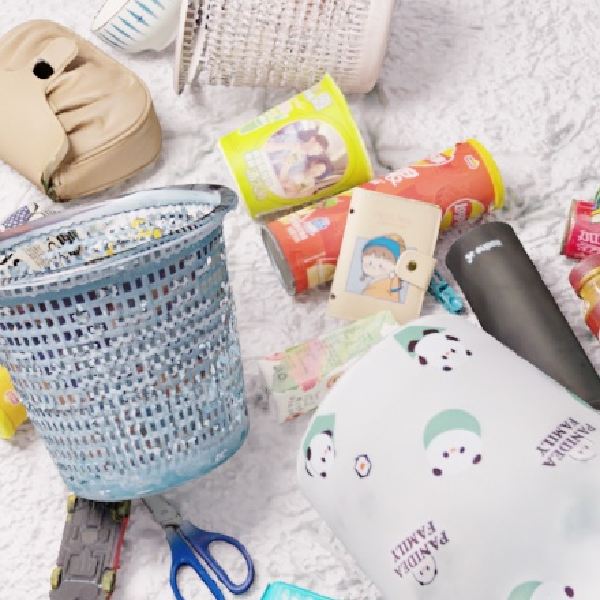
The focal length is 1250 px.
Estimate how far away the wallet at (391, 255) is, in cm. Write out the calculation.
Opposite edges: (379, 191), (349, 321)
True size across the view: about 11.6 cm
Size in pixels = sqrt((379 - 349)^2 + (321 - 191)^2) = 133 px
Depth = focal length * true size / size in pixels = 1250 * 11.6 / 133 = 109.0 cm
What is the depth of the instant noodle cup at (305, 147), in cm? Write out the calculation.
Opposite edges: (234, 178), (356, 124)
True size across the view: about 12.4 cm
Size in pixels = sqrt((356 - 234)^2 + (178 - 124)^2) = 133 px
Depth = focal length * true size / size in pixels = 1250 * 12.4 / 133 = 116.5 cm
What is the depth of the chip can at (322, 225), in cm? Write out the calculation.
Opposite edges: (274, 262), (498, 167)
True size across the view: about 22.0 cm
Size in pixels = sqrt((498 - 274)^2 + (262 - 167)^2) = 243 px
Depth = focal length * true size / size in pixels = 1250 * 22.0 / 243 = 113.2 cm
